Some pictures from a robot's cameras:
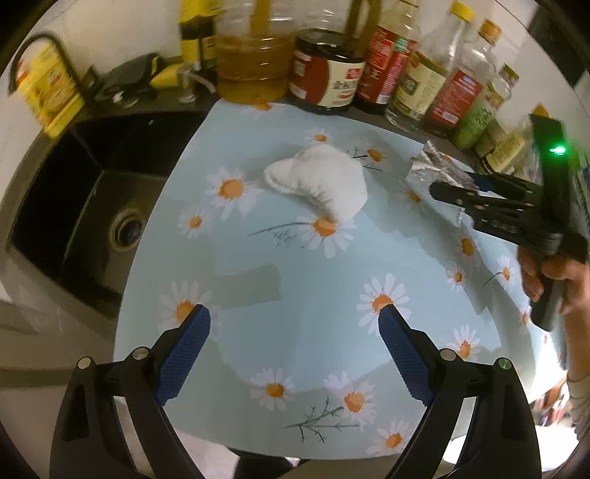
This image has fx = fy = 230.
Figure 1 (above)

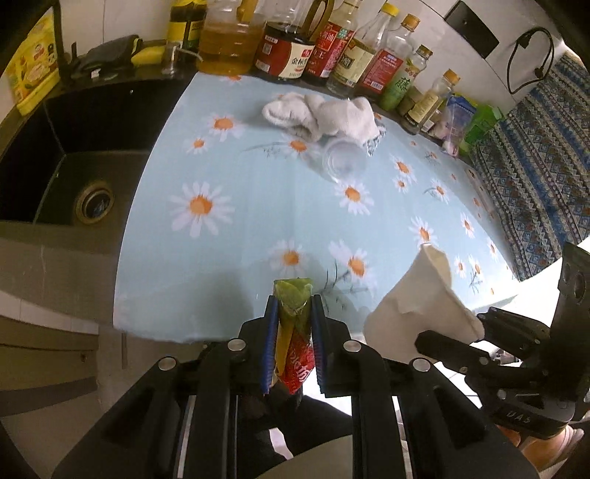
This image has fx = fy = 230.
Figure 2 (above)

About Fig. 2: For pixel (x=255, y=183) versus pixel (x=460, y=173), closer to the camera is pixel (x=255, y=183).
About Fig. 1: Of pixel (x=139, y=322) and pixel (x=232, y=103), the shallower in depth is pixel (x=139, y=322).
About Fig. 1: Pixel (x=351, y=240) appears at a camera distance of 0.227 meters.
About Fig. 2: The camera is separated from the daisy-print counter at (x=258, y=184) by 0.242 meters.
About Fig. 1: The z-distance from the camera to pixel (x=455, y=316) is 0.210 meters.
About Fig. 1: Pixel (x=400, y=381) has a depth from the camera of 0.181 meters.
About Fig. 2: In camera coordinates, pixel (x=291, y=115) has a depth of 0.252 meters.
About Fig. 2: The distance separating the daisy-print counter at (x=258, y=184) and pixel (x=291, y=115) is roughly 0.102 meters.
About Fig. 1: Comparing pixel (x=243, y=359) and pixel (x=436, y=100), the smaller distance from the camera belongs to pixel (x=243, y=359).
